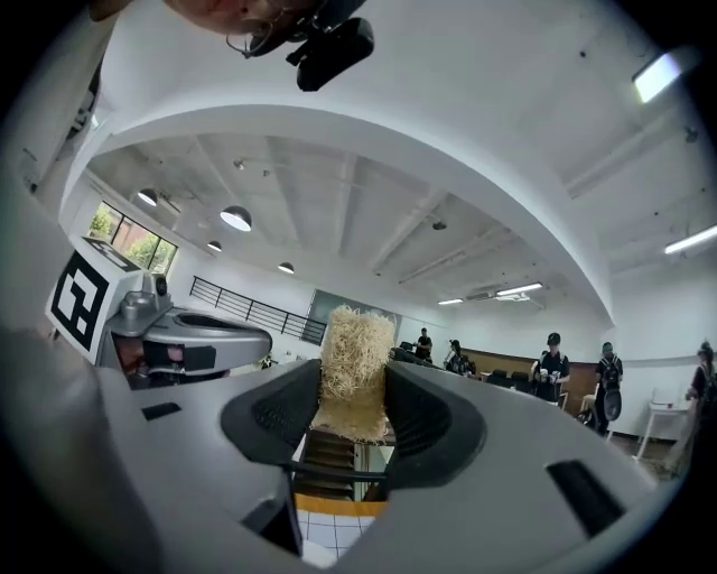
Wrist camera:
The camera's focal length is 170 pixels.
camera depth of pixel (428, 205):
8.5 ft
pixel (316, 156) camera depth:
7.9 ft
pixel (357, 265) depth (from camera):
21.5 ft
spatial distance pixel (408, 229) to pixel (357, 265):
11.0 ft
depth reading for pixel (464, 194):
2.8 ft
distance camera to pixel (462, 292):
17.2 ft
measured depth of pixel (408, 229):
11.1 ft
